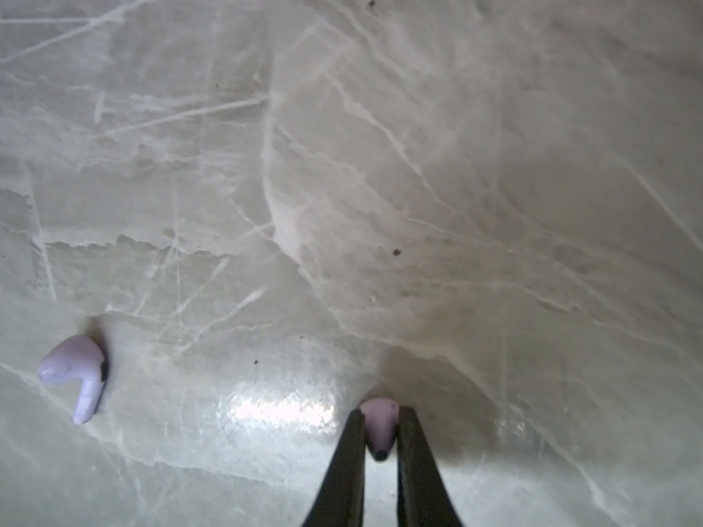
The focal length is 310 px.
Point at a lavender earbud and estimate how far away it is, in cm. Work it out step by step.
Pixel: (77, 360)
Endpoints: (56, 346), (98, 401)
Span in pixels = sqrt((98 - 56)^2 + (401 - 346)^2) = 69 px
True span ≈ 2.5 cm
Depth = focal length * true span / span in pixels = 310 * 2.5 / 69 = 11.2 cm
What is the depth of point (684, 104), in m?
0.090
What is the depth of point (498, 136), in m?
0.096
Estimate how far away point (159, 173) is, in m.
0.111
